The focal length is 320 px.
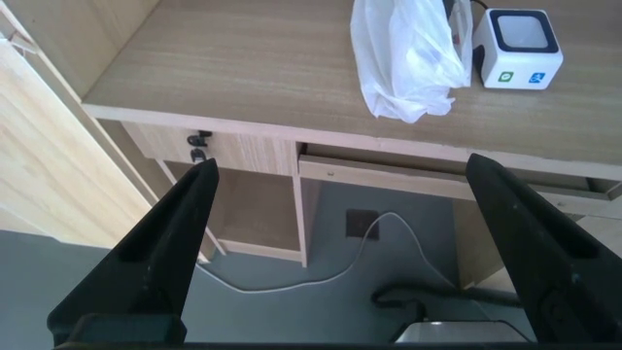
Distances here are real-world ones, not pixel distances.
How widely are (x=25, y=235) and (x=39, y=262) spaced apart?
0.460 feet

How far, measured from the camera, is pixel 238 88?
46.5cm

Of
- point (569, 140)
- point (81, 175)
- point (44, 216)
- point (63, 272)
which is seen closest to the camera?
point (569, 140)

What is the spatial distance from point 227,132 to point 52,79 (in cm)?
23.1

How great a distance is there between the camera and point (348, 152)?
20.11 inches

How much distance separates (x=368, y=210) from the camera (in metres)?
1.120

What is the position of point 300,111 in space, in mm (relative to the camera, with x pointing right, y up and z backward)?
(-15, 97, -441)

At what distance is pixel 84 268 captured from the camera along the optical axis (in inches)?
41.39

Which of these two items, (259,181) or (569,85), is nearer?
(569,85)

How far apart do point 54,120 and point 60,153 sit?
0.340 feet

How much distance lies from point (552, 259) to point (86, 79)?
1.837 feet

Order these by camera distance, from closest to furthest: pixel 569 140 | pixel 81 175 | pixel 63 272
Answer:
pixel 569 140
pixel 81 175
pixel 63 272

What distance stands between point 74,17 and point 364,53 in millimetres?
394

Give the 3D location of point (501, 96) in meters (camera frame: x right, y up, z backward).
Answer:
(0.277, 0.125, -0.466)

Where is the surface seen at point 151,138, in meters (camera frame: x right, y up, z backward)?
(-0.260, 0.070, -0.515)

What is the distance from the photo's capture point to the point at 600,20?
1.950 ft

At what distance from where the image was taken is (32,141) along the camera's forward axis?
1.719 feet

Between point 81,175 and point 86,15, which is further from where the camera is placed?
point 81,175

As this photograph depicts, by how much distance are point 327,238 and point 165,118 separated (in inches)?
28.52

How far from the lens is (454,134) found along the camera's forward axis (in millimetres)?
424

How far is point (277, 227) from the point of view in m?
0.969

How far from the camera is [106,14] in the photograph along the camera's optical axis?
0.474 meters

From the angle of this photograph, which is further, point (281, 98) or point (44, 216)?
point (44, 216)
